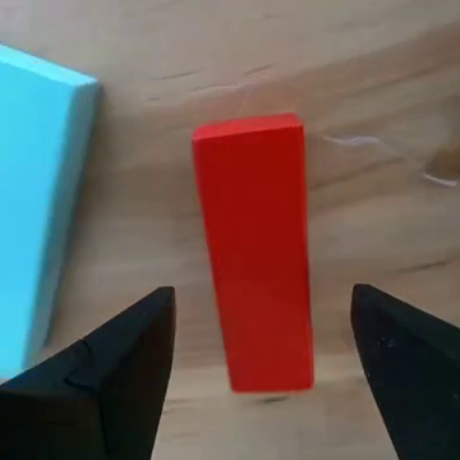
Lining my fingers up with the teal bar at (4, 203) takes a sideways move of 7 centimeters to the left.
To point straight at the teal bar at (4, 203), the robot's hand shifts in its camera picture up.
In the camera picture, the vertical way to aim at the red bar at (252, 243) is up.
